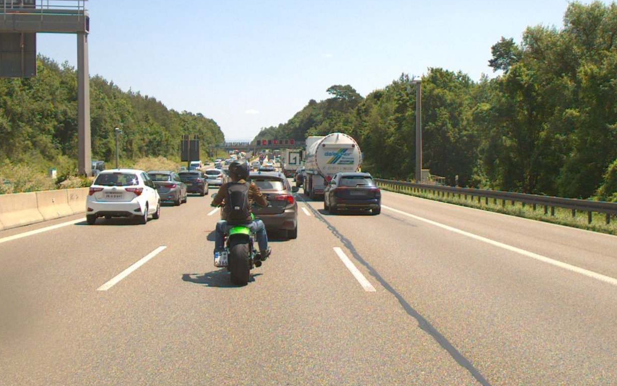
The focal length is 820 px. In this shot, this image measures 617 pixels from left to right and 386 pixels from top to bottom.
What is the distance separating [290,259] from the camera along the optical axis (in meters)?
14.1

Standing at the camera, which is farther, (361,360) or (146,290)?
(146,290)

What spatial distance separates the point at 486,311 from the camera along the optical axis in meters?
9.00

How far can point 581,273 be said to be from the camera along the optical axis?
1271 cm

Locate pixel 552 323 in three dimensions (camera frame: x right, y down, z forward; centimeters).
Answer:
(250, 127, 845)

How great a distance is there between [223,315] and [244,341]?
1387 mm

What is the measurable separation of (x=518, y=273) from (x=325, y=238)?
262 inches

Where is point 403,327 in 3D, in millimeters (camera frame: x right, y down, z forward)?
(937, 1262, 8131)

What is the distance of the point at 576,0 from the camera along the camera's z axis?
56974 millimetres

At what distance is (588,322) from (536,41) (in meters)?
51.8

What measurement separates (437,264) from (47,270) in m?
6.30

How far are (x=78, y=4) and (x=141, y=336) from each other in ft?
92.0

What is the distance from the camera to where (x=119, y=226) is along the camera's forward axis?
2222 cm

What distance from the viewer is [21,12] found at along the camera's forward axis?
33.1 m

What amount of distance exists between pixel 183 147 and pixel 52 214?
5528cm

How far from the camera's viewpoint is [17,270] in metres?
12.4

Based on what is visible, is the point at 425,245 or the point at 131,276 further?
the point at 425,245

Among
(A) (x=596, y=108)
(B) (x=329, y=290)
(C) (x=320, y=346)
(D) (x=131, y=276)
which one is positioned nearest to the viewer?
(C) (x=320, y=346)

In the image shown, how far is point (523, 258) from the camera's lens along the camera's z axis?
14764 mm

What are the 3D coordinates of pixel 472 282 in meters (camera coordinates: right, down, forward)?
(2.31, 1.20, 11.60)

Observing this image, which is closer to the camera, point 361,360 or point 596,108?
point 361,360

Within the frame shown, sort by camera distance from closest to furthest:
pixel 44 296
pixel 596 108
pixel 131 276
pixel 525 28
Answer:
pixel 44 296 < pixel 131 276 < pixel 596 108 < pixel 525 28

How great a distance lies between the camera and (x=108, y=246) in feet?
53.6
